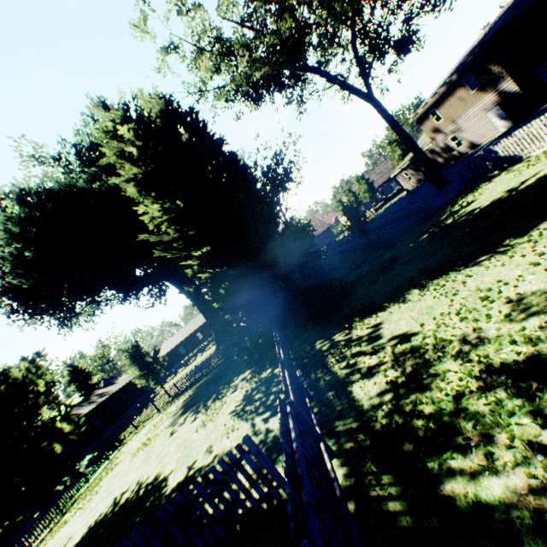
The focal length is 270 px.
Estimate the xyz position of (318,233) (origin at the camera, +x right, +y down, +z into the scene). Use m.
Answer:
(11.08, -9.82, 67.56)

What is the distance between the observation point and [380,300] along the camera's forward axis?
10062 mm

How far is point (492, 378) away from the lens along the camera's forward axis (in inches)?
160

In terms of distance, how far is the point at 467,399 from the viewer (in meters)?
4.05

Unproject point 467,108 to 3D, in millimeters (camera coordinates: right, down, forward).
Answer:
(18558, -15772, 26219)

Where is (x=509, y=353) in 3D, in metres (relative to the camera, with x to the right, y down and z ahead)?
(3.66, 1.24, 4.24)

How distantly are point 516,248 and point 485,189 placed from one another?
26.9 ft

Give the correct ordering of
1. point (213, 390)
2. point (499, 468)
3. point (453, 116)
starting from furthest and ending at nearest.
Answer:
point (453, 116), point (213, 390), point (499, 468)

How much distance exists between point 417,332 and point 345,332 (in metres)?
3.29

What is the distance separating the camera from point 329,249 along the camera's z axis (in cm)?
4122

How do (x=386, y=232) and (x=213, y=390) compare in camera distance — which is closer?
(x=213, y=390)

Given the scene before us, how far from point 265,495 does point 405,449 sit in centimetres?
262

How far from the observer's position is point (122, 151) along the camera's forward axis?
14172 mm

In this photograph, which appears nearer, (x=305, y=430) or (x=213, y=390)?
(x=305, y=430)

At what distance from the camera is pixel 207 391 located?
1803 cm

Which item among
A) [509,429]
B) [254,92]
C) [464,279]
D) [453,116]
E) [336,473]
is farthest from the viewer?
[453,116]

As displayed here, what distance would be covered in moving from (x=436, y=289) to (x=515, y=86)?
25.7 metres

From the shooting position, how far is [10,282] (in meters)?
28.3

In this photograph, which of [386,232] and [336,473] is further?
[386,232]

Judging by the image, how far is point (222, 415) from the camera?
1141cm

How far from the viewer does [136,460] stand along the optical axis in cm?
1532

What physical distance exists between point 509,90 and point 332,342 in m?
27.6

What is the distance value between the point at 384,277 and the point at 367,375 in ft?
22.2
